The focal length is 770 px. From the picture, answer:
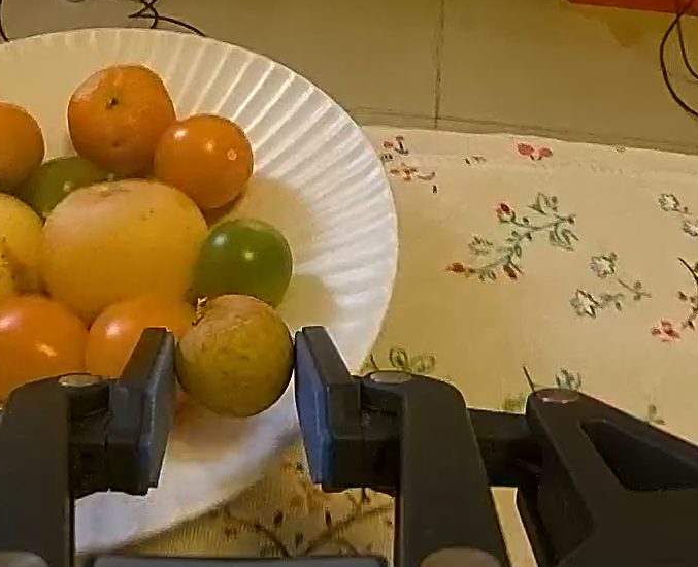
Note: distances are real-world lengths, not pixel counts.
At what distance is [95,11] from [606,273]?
909 millimetres

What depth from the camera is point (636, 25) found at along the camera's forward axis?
961 mm

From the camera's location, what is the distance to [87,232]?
206mm

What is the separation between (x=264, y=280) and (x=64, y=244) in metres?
0.058

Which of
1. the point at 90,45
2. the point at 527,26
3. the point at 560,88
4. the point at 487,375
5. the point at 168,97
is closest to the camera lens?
the point at 487,375

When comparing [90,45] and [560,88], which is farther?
[560,88]

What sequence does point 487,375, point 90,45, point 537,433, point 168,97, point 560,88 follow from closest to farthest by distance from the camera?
1. point 537,433
2. point 487,375
3. point 168,97
4. point 90,45
5. point 560,88

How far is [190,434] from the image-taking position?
188mm

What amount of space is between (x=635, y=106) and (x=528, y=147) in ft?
2.078

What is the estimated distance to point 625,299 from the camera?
0.248m

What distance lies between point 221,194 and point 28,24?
0.875 meters

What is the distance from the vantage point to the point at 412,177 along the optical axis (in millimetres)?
283

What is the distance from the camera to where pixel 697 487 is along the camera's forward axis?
76 mm

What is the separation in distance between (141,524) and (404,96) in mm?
749

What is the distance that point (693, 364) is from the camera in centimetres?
23.0

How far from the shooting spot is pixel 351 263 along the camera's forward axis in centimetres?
21.6

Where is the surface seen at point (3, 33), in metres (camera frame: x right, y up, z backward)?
(-0.472, 0.338, -0.938)

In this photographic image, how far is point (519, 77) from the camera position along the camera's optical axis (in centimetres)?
88.0

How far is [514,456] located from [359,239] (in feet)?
0.430

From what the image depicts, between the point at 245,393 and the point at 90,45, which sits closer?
the point at 245,393

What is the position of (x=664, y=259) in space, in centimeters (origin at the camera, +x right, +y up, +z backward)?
(11.4, 0.5, -26.0)

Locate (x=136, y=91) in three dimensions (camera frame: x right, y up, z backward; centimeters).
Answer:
(-7.0, 6.4, -24.3)

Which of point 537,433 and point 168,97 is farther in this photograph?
point 168,97
